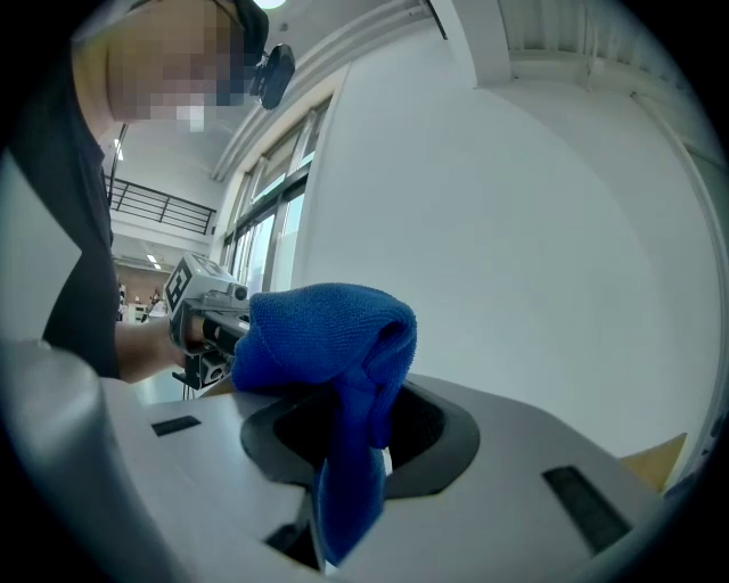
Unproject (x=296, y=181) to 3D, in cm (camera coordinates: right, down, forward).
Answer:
(-71.7, -111.3, 157.0)

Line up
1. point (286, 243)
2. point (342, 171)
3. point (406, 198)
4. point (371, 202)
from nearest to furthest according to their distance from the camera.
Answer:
point (406, 198)
point (371, 202)
point (342, 171)
point (286, 243)

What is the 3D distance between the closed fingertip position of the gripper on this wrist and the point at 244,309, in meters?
0.19

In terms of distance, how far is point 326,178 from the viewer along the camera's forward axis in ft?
3.08

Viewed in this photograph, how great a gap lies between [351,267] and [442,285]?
38.2cm

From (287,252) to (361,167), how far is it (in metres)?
1.16

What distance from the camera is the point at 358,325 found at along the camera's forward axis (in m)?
0.07

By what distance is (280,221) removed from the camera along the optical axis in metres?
1.76

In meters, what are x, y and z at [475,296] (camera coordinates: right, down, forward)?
(0.334, 0.027, 0.469)

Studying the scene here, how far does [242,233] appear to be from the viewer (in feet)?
8.22

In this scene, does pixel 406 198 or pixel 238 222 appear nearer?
pixel 406 198

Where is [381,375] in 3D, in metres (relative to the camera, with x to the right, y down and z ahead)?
(0.007, 0.041, 0.075)

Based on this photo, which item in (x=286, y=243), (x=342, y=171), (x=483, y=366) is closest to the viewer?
(x=483, y=366)

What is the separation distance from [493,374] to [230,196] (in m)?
4.89

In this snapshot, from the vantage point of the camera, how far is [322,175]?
964mm

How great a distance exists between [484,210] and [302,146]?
2.52 metres

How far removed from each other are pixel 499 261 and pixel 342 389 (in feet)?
1.86

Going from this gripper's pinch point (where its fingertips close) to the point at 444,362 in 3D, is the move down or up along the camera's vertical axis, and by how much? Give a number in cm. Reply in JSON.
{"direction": "down", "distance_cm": 18.4}

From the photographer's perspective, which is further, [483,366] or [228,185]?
[228,185]

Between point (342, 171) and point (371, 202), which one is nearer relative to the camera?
point (371, 202)

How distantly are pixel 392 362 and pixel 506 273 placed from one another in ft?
1.78

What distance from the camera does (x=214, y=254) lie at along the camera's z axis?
293.3 cm

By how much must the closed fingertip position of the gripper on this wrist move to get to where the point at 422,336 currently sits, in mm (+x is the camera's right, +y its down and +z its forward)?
(195, 109, 435)

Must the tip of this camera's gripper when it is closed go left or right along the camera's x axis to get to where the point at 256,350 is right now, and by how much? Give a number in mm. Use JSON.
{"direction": "left", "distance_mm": 46}

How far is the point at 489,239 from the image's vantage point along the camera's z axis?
1.511 feet

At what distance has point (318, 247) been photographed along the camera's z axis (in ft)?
2.85

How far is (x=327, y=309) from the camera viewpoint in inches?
2.88
